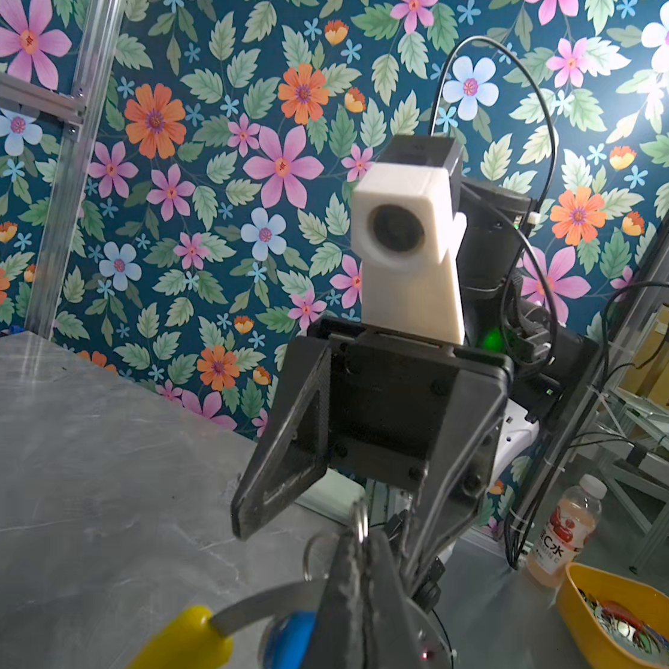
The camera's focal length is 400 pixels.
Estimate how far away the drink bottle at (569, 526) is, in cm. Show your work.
Real size ≈ 20.0 cm
Edges: (538, 582), (597, 479)
Size in pixels = √((597 - 538)² + (582 - 479)²) = 119 px
Depth = focal length · real size / size in pixels = 400 · 20.0 / 119 = 67.2 cm
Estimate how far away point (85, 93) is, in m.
0.71
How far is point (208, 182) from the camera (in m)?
0.74
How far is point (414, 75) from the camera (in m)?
0.65
